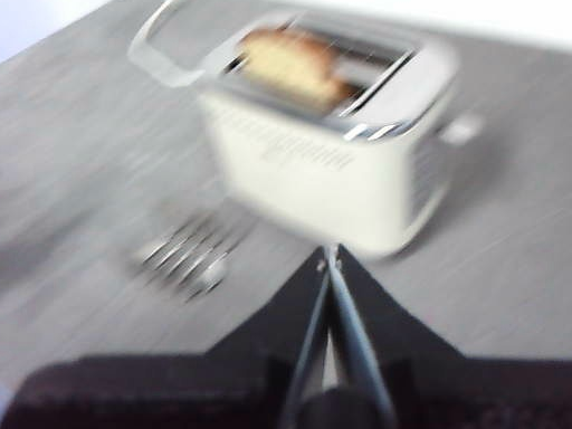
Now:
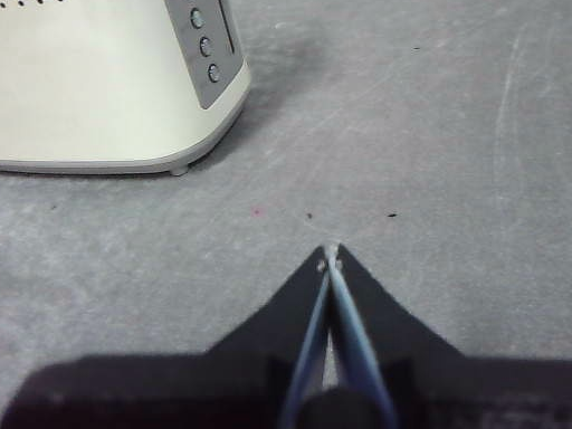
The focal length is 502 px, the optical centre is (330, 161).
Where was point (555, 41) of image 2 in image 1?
out of view
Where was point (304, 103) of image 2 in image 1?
[480, 216]
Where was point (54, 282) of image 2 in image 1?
hidden
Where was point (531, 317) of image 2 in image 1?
out of view
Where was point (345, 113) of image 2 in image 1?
[511, 242]
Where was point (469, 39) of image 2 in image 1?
out of view
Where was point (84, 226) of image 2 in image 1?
hidden
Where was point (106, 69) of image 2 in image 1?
[358, 202]
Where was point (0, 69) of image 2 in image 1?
[289, 175]
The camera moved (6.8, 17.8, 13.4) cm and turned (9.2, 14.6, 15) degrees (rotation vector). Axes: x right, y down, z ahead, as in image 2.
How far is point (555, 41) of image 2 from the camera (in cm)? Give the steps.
Match in image 1: out of view, so can't triangulate
Estimated depth ≈ 46.2 cm
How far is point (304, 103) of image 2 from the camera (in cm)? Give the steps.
Match in image 1: (480, 216)
Lens distortion: small
Without the rotation = (480, 216) rotated by (-9.2, -14.6, -15) degrees = (370, 271)
Parallax in y = 271 - 103 = 168 px
Pixels from centre = 271 - 161 = 110 px
Depth = (focal length × move down - pixels from centre × move ahead) / parallax = (502 × 17.8 - 110 × 13.4) / 168 = (8935.6 - 1474) / 168 = 7461.6 / 168 = 44.4 cm
